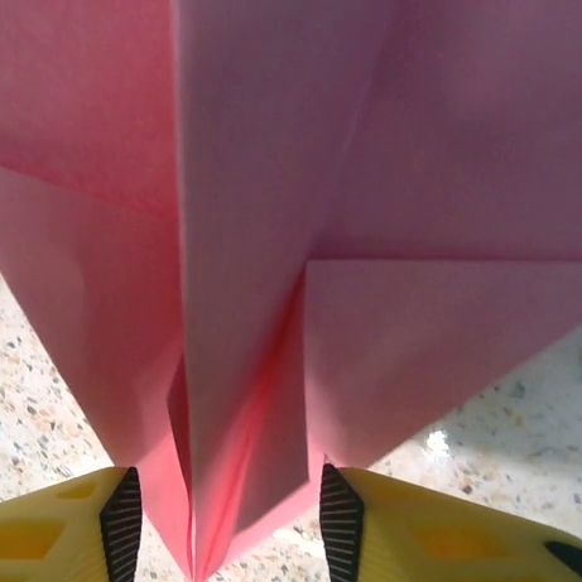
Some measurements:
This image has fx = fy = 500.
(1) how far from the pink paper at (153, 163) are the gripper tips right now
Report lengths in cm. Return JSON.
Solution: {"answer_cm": 6.2}
